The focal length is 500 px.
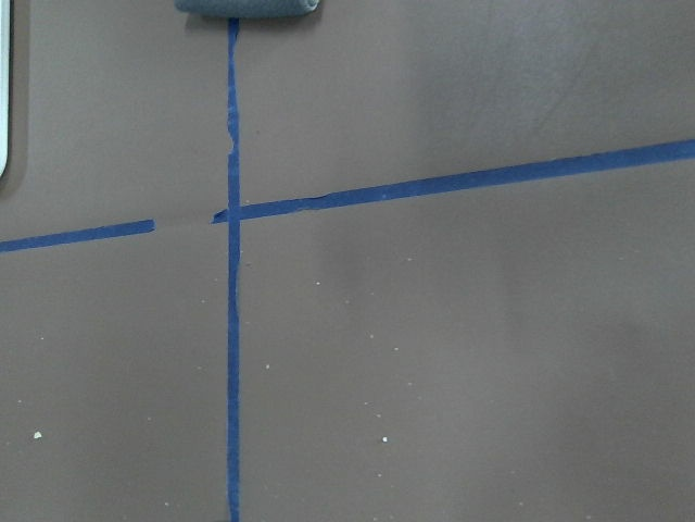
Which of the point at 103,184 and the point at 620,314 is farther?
the point at 103,184

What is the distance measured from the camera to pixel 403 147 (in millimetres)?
322

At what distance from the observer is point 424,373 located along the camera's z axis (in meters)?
0.303

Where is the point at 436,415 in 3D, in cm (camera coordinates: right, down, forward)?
(5.2, 9.3, 29.8)

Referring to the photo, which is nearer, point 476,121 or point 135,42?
point 476,121

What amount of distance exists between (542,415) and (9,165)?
0.487 m

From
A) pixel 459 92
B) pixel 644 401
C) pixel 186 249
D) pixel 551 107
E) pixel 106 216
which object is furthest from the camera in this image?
pixel 106 216

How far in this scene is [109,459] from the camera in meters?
0.382

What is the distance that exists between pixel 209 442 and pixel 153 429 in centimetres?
5.0

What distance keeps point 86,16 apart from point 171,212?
0.686 ft

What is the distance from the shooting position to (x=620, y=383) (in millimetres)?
265

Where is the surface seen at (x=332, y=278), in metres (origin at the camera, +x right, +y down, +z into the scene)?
(-0.011, 0.013, 0.331)

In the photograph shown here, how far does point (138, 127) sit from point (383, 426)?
30.0 centimetres

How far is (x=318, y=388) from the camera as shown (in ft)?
1.071

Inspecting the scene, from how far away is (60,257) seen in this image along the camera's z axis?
42.3 centimetres

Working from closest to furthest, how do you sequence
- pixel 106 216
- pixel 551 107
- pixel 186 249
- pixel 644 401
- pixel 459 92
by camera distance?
pixel 644 401 < pixel 551 107 < pixel 459 92 < pixel 186 249 < pixel 106 216

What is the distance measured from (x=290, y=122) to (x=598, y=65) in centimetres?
19.6

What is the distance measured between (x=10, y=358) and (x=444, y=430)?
0.375m

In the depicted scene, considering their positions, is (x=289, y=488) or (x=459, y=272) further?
(x=289, y=488)

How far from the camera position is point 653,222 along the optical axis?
0.267 meters

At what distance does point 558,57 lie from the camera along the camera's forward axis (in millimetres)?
293

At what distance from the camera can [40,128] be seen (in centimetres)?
44.8

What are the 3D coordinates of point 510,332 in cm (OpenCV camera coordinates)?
(9.3, 4.2, 28.8)
